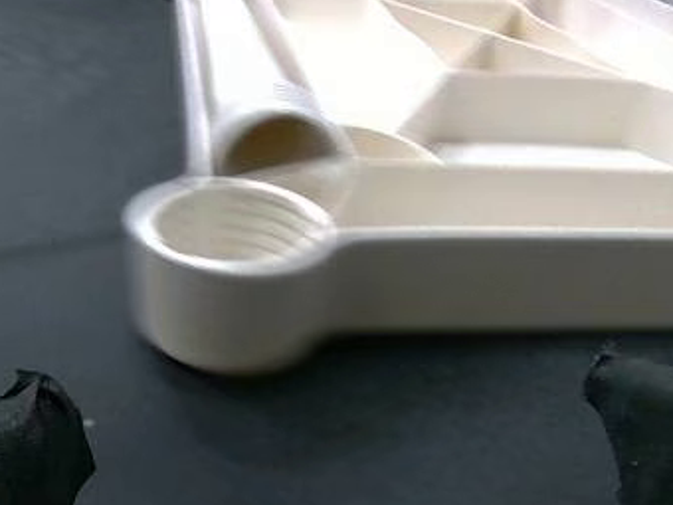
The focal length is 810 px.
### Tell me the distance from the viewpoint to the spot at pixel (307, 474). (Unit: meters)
0.186 m

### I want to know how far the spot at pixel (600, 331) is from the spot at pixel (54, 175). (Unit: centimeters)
21.3 cm

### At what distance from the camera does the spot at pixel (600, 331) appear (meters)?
0.257 m

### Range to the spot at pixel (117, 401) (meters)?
0.201 m

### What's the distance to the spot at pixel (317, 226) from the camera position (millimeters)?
224 mm

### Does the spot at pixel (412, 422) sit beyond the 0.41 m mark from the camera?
no

